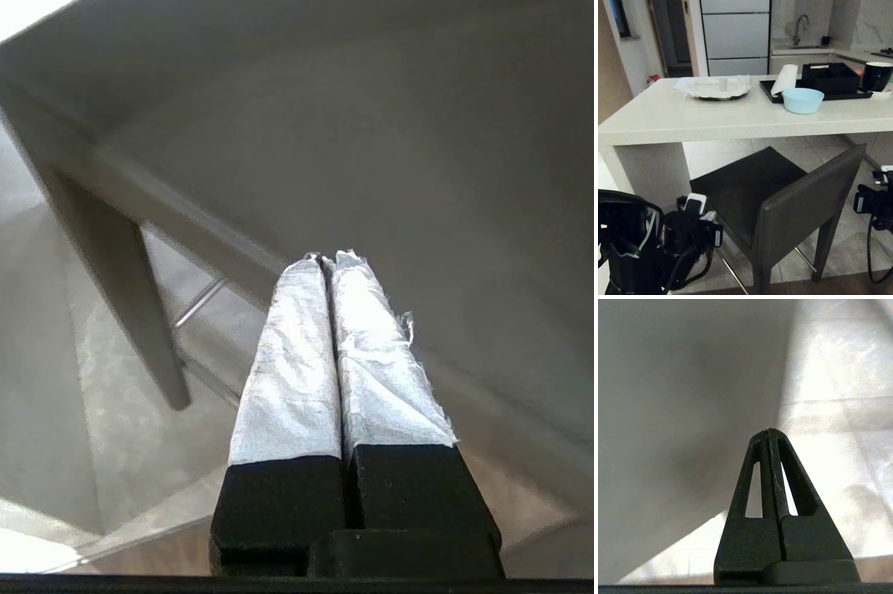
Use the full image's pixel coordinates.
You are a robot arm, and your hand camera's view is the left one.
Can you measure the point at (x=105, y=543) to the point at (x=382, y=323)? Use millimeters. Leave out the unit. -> 718
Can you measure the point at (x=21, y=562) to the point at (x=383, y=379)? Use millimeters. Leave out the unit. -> 780
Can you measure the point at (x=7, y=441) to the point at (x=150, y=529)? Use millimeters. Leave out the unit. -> 288
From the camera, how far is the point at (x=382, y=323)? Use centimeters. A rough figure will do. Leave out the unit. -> 12
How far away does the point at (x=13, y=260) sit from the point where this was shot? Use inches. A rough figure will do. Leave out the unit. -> 25
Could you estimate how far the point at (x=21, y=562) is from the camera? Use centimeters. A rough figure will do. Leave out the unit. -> 69
